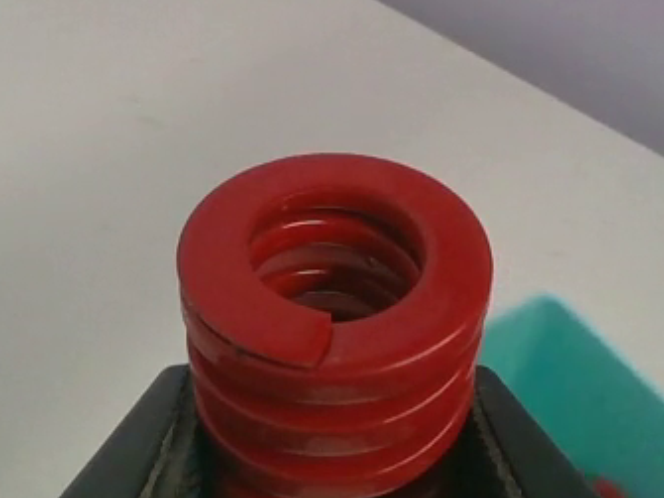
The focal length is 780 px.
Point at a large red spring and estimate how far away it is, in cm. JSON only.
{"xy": [333, 270], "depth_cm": 9.2}
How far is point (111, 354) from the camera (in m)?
0.333
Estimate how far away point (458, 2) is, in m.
0.714
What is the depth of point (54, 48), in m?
0.508
